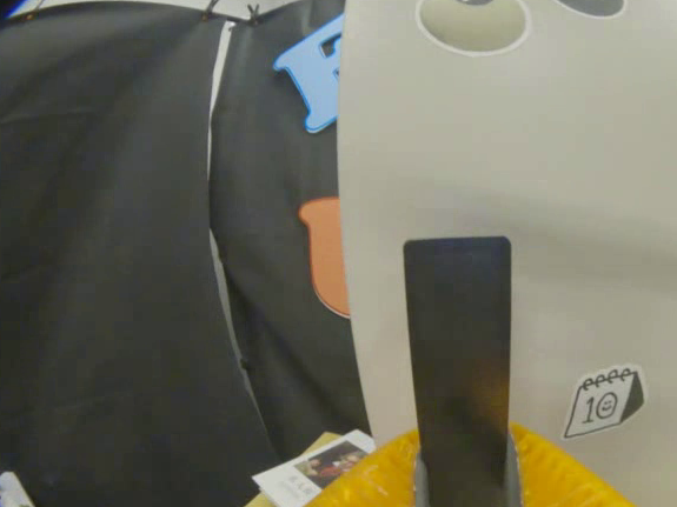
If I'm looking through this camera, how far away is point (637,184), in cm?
roughly 11.5 centimetres

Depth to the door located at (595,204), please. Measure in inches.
roughly 4.8 inches

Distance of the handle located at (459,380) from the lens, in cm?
roughly 10.2 centimetres

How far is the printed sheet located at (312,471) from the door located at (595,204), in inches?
roughly 26.0 inches

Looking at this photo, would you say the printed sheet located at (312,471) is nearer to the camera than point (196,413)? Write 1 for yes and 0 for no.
1

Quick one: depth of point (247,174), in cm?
roughly 97.1 centimetres

